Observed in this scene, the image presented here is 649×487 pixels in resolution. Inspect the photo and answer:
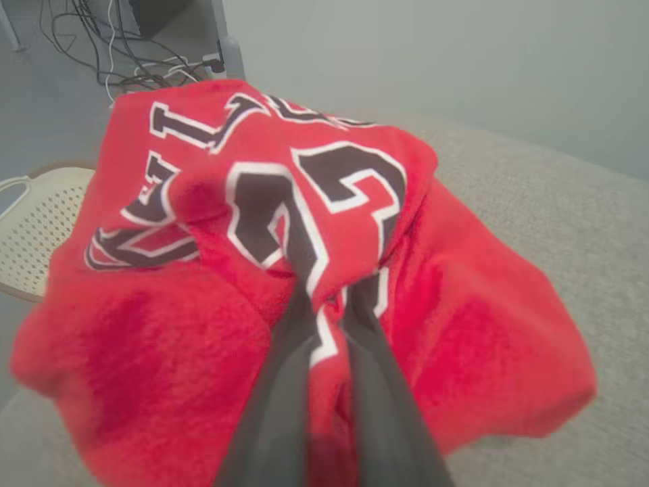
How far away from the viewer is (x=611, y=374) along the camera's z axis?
129mm

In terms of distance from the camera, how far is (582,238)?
17.8cm

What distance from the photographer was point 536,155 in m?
0.231

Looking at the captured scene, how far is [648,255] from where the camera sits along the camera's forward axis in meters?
0.169

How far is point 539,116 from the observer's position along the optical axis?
464 millimetres

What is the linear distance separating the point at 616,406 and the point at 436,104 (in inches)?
19.87

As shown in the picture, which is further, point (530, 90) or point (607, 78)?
point (530, 90)

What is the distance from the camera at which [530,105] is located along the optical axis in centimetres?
46.2

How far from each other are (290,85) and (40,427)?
64.9 cm

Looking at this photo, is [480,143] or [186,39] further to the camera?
[186,39]

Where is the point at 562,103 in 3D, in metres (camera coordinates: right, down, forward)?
(0.324, -0.191, 0.439)

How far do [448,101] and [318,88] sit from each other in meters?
0.241

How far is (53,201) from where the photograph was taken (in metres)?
0.624

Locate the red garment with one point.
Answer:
(172,325)

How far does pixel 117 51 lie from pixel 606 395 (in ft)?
5.344

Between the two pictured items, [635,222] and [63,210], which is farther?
[63,210]

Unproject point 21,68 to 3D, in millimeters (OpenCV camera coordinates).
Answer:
(-1112, -645, 1215)

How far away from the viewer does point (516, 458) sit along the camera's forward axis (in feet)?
0.371
